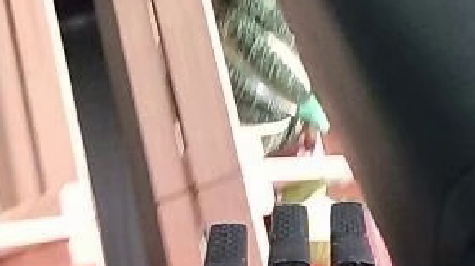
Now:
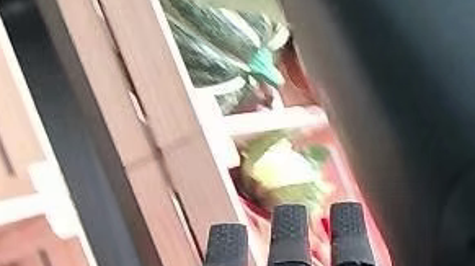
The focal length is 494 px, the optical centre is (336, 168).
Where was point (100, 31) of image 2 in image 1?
[154, 54]
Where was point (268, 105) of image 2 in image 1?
[309, 150]
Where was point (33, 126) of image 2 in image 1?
[72, 144]
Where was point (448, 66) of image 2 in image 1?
on the gripper
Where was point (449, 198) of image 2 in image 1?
on the gripper
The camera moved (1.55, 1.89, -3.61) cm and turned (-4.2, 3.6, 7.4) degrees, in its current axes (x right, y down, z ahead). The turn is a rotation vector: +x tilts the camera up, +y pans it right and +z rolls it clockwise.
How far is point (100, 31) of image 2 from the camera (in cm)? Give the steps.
Same point in image 1: (154, 54)
Lens distortion: small
Without the rotation = (154, 54) rotated by (4.2, -3.6, -7.4) degrees = (98, 39)
Disparity in y = 39 − 31 = 8 px, too small to triangulate
Depth ≈ 48.3 cm
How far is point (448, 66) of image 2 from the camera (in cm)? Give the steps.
Same point in image 1: it moves with the camera, so can't triangulate
Depth ≈ 6.0 cm
